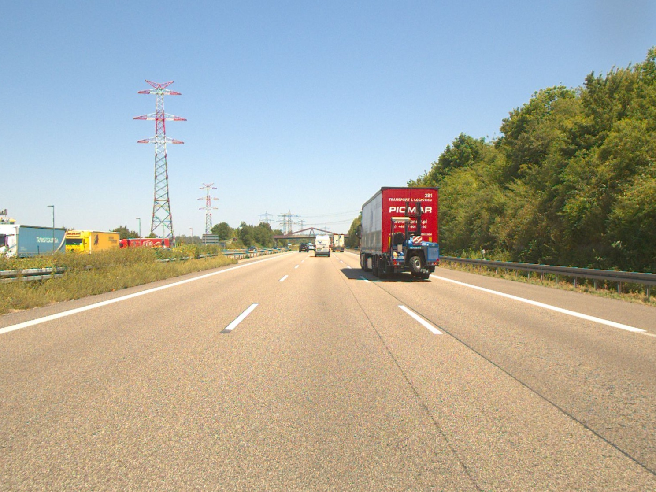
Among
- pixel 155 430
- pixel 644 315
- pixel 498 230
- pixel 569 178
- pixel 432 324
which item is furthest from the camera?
pixel 498 230

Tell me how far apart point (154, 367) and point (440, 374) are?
3497 mm

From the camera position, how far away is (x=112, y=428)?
578cm

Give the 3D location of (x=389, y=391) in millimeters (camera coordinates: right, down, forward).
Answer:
(637, 1450, 7428)

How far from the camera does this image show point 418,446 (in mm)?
5328

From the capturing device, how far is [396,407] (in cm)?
674

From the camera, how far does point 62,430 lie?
5.81 m

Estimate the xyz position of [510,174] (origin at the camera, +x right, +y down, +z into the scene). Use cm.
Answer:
(1524, -567, 5929)

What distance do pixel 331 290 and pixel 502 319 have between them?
32.2 ft

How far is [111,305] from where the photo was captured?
17689 mm

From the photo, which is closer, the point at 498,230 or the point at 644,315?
the point at 644,315

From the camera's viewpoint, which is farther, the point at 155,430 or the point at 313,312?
the point at 313,312

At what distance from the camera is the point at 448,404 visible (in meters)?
6.86

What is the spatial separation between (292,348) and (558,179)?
33.9m

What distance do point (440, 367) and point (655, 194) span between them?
19.9m

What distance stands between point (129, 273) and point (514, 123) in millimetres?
41213

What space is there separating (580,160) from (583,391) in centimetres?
3145

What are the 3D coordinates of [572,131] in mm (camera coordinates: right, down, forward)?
(13707, -6154, 39752)

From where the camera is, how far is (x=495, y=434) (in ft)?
19.1

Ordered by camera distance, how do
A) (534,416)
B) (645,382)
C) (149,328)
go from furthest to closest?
(149,328) → (645,382) → (534,416)

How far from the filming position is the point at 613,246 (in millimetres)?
29230

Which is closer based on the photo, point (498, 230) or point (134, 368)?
point (134, 368)

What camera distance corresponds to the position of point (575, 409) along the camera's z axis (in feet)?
21.9
